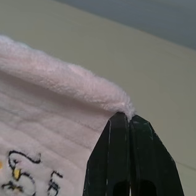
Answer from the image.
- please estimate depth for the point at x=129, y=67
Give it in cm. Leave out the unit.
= 64.6
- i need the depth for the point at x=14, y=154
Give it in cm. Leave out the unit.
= 21.1
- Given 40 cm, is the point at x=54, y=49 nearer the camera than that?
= no
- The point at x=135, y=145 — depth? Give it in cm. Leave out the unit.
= 9.6
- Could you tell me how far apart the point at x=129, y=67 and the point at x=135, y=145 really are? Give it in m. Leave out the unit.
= 0.563
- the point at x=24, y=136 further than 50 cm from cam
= no
